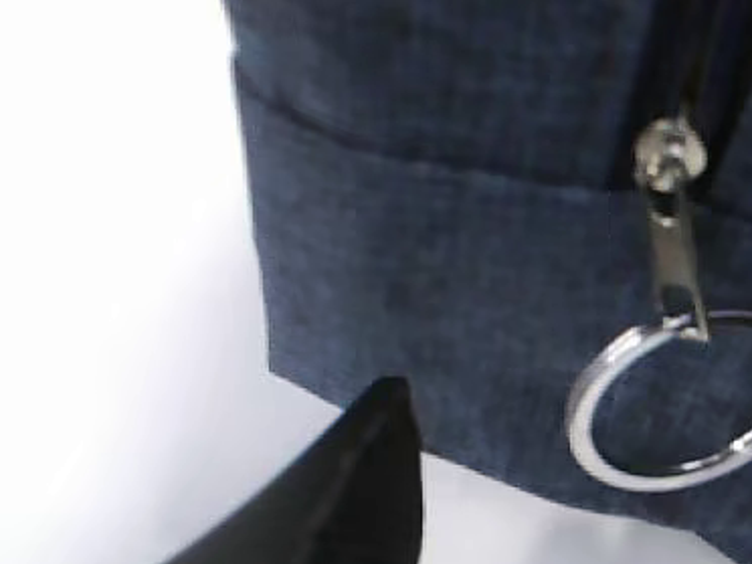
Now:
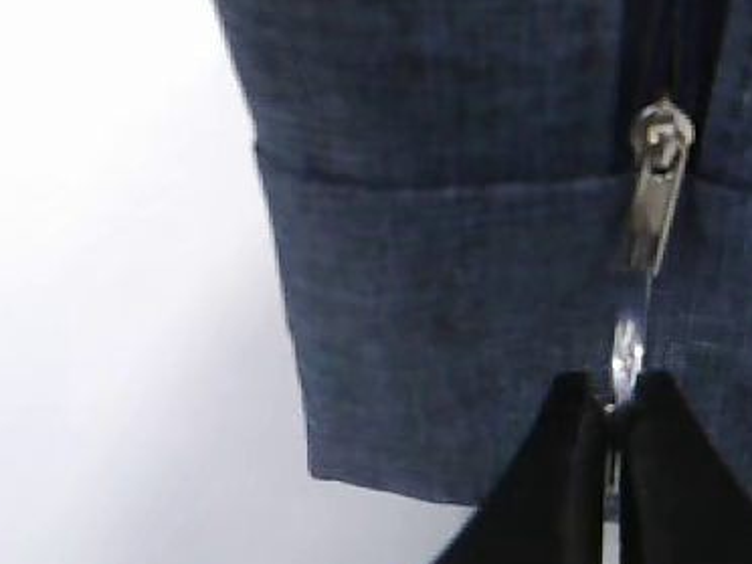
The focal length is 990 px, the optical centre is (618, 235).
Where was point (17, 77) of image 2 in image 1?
out of view
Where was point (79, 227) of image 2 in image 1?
[164, 63]
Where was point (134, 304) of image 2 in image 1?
[210, 132]
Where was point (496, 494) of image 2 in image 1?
on the gripper
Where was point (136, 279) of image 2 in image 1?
[213, 111]
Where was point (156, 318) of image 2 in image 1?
[230, 145]
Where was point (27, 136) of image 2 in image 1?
out of view
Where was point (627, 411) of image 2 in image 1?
on the gripper
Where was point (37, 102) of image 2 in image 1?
out of view
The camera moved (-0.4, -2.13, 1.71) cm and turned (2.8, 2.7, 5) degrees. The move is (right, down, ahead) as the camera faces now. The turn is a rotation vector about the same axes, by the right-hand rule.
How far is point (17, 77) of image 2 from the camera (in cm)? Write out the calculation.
Match in image 1: out of view, so can't triangulate
Estimated depth ≈ 31.8 cm
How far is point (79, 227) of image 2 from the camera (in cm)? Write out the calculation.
Match in image 1: (164, 63)
Lens distortion: small
Corrected for the turn = (164, 63) rotated by (-2.8, -2.7, -5) degrees = (98, 152)
Shift in y = 152 - 227 = -75 px
Pixels from centre = 152 - 235 = -83 px
Depth = (focal length · move down - pixels from centre · move ahead) / shift = (990 · (-2.13) - (-83) · 1.71) / (-75) = (-2108.7 - (-141.93)) / (-75) = -1966.77 / (-75) = 26.2 cm
